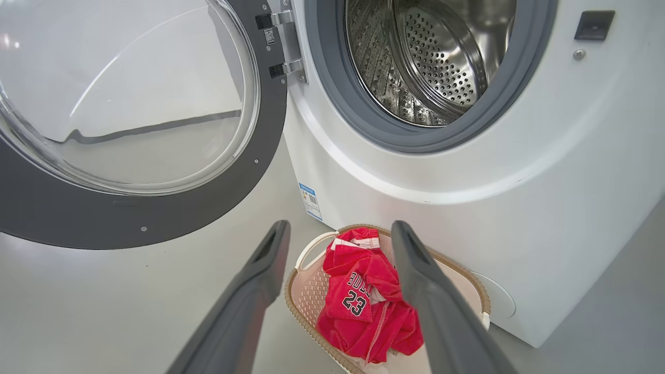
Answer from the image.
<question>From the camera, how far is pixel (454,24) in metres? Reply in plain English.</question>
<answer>The range from the camera to pixel (454,24) is 0.58 metres.</answer>
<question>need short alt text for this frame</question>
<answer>Gripper over a laundry basket of red clothes beside an open washing machine.</answer>
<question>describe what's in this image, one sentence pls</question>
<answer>A gripper's two dark fingers reach toward a basket of red clothing with the number 23 on it, sitting on the floor in front of a white front-loading washing machine with its door open.</answer>
